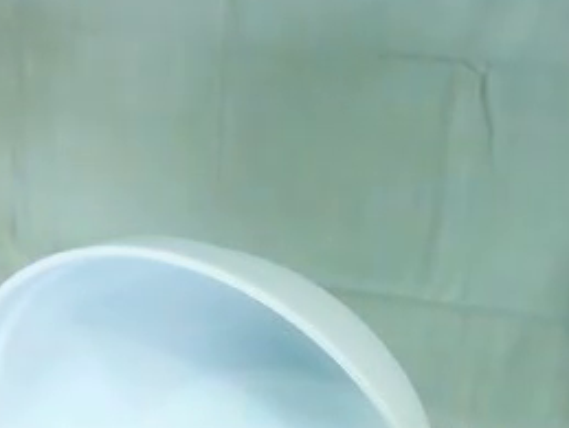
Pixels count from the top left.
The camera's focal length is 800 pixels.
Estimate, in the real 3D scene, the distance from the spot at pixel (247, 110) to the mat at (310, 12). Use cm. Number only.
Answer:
5.0
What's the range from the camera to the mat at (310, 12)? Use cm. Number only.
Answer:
31.0
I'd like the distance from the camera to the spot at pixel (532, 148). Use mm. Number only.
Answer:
305
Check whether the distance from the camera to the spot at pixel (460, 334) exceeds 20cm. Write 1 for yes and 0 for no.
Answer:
1
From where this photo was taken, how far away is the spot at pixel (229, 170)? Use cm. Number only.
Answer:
34.7
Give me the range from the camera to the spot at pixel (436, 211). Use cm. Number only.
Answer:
32.8
